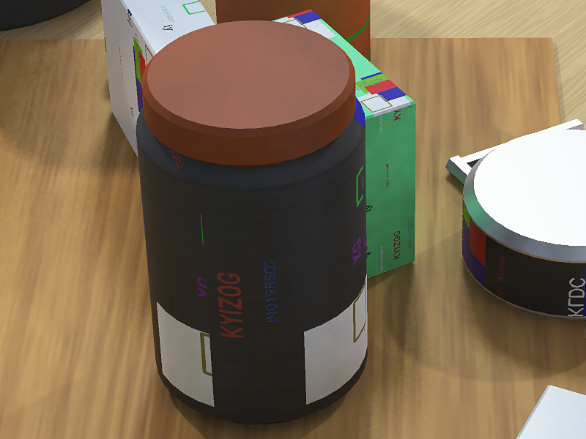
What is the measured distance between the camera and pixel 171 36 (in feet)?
2.741

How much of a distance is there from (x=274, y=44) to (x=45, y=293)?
161 mm

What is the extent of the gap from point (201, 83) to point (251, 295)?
0.074 metres

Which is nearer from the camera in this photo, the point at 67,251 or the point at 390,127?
the point at 390,127

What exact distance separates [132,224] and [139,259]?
0.077 ft

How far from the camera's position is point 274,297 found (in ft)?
2.366

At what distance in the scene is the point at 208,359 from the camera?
0.742 meters

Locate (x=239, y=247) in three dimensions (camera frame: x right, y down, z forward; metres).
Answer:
(-0.018, 0.009, 0.708)

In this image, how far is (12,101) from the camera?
3.080 ft

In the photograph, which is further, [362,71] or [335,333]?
[362,71]

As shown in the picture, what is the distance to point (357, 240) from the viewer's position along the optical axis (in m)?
0.734

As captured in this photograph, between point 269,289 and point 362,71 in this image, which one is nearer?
point 269,289

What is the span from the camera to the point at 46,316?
81.6 centimetres

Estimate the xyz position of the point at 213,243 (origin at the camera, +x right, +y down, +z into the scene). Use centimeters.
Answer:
(-2.6, 0.8, 70.9)

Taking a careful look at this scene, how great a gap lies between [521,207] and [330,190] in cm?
12.2

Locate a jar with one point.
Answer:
(255, 220)

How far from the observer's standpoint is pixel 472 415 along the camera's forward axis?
763mm

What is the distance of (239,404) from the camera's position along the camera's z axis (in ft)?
2.459
